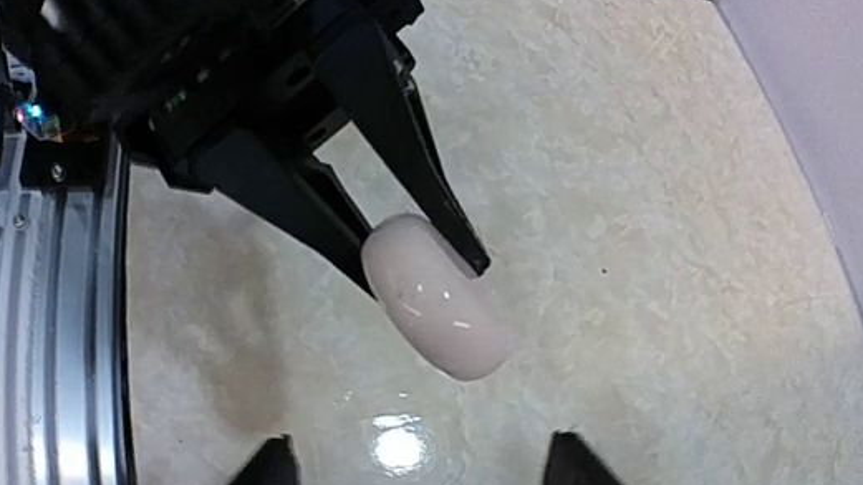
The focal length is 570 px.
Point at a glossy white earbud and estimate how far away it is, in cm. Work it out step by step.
Pixel: (429, 290)
Opposite edges: (376, 230), (494, 369)
Apparent span = sqrt((494 - 376)^2 + (369 - 230)^2) = 182 px
Physical span ≈ 4.6 cm
Depth = focal length * physical span / apparent span = 570 * 4.6 / 182 = 14.4 cm
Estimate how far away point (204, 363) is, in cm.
33.2
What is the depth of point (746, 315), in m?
0.448
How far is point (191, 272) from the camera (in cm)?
36.0
